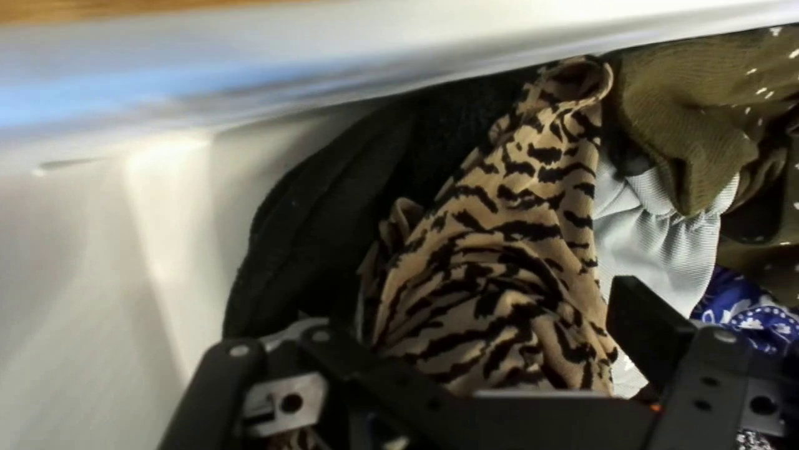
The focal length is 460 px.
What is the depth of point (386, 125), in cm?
16.5
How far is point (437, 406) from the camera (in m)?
0.083
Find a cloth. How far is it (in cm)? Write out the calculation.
Position in the image: (703, 89)
Opposite edges: (700, 38), (722, 189)
Size in the image = √((722 - 700)² + (189 - 38)²) = 153 px
Real size ≈ 5.9 cm
Depth = focal length · real size / size in the image = 460 · 5.9 / 153 = 17.7 cm
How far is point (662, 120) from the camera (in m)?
0.178
